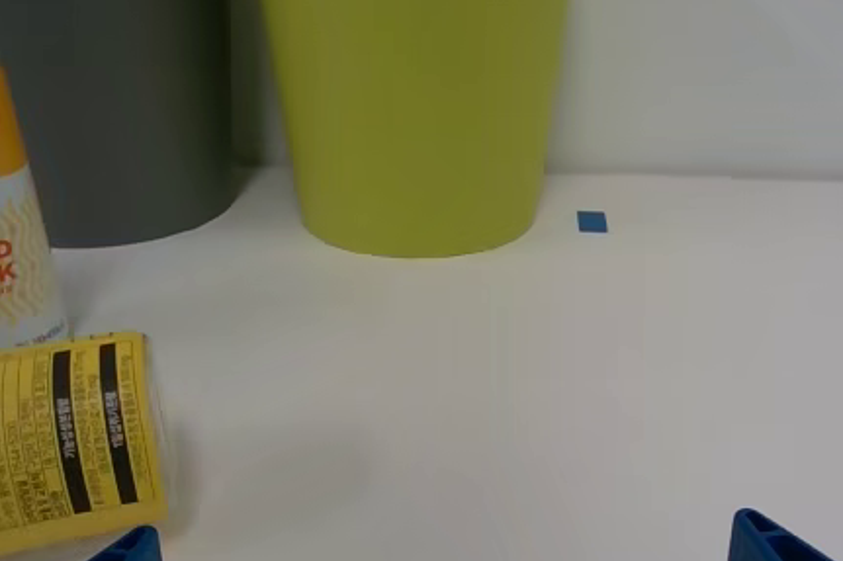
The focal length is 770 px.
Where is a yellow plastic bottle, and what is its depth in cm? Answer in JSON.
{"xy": [69, 442], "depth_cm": 22.1}
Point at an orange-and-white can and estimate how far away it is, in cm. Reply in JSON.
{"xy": [10, 212], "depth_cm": 31.2}
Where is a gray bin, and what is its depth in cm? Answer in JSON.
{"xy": [100, 24], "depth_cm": 40.2}
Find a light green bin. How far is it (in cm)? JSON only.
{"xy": [415, 24], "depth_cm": 38.5}
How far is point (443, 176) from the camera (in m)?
0.432
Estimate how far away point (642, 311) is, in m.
0.399
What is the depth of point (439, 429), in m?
0.310
